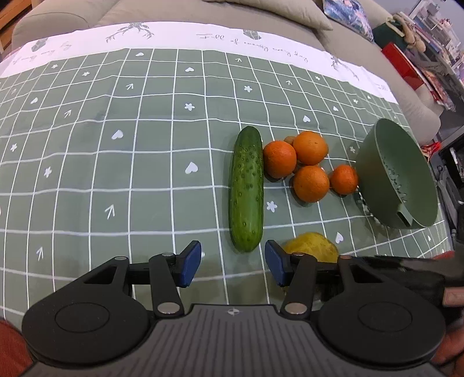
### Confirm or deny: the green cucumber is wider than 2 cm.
yes

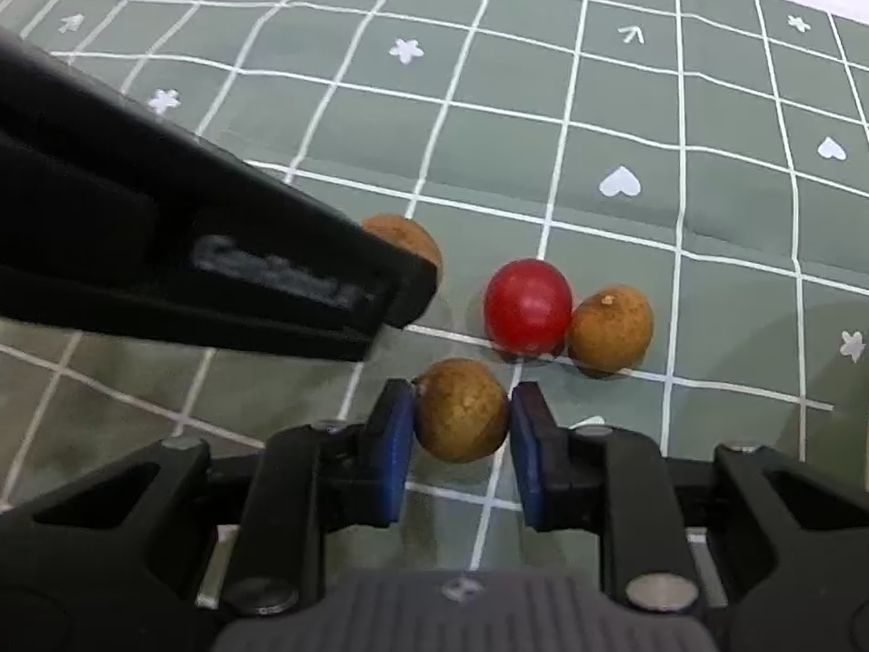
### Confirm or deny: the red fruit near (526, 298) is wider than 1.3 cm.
yes

